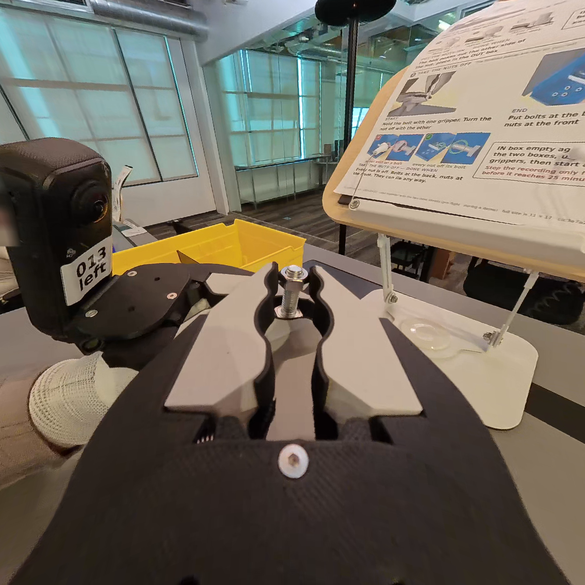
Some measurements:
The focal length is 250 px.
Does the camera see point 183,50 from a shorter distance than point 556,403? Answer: no
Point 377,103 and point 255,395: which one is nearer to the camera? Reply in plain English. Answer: Point 255,395 is the nearer one.
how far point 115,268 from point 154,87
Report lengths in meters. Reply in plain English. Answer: About 5.336 metres apart.
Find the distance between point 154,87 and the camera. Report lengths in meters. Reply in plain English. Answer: It's about 4.052 metres away.
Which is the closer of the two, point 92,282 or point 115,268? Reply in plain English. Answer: Point 92,282 is nearer.
